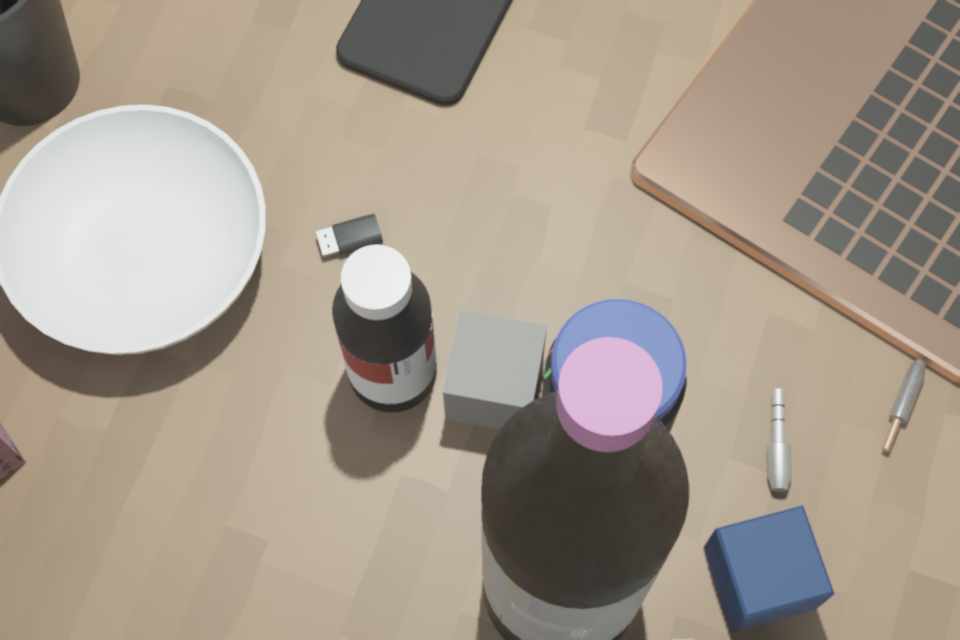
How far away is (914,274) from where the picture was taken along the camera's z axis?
74.5cm

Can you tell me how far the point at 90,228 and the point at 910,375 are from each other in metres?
0.432

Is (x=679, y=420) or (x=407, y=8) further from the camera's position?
(x=407, y=8)

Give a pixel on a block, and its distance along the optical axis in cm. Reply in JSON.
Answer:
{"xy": [767, 568], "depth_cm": 66.0}

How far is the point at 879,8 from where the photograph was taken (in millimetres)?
804

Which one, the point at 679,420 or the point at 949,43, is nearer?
the point at 679,420

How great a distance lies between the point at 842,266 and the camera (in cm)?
74.7

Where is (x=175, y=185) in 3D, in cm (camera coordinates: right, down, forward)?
(-16.3, -7.2, 77.3)

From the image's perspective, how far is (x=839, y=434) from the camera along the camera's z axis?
2.386 feet

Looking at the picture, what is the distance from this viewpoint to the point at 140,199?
2.533 ft

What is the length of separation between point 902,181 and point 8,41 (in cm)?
46.2

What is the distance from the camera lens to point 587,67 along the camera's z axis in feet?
2.641

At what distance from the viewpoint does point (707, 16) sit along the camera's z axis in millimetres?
817

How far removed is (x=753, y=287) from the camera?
75.6cm

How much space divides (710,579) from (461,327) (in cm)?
17.2

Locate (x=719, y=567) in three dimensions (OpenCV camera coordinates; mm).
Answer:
(113, 116, 680)

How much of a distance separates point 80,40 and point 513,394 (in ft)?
1.088

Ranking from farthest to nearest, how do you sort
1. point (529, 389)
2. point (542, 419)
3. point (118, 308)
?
1. point (118, 308)
2. point (529, 389)
3. point (542, 419)
